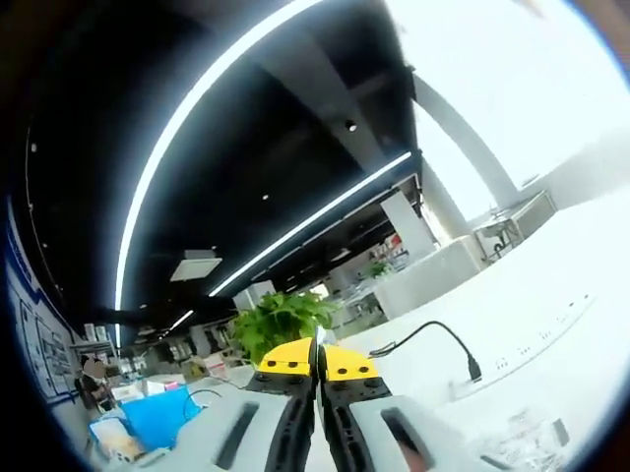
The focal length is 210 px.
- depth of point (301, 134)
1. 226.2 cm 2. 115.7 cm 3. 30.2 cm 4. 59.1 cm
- 1
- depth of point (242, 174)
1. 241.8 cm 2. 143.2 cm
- 1
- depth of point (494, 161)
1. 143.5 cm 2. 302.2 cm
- 1
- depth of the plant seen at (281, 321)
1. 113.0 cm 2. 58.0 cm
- 2
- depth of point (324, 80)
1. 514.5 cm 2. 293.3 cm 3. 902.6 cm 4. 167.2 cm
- 4
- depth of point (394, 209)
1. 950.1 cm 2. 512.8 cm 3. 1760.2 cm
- 2
